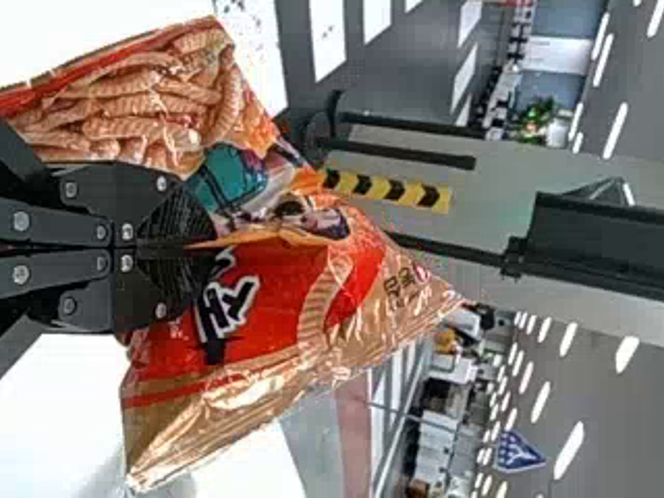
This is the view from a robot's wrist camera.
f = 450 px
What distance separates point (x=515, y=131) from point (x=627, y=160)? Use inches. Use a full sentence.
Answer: Point (x=515, y=131) and point (x=627, y=160) sit about 310.7 inches from each other.
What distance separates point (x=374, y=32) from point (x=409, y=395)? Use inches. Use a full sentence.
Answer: Point (x=374, y=32) and point (x=409, y=395) sit about 291.8 inches from each other.
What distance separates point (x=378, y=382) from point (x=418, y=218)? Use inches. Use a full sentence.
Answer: Point (x=378, y=382) and point (x=418, y=218) sit about 147.1 inches from each other.
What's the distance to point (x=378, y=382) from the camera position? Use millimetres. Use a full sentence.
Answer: Along the camera's viewing axis, point (x=378, y=382) is 5700 millimetres out.
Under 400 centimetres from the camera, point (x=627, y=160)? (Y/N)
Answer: Y
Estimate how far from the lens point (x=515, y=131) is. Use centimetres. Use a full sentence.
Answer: Point (x=515, y=131) lies at roughly 976.4 centimetres from the camera.
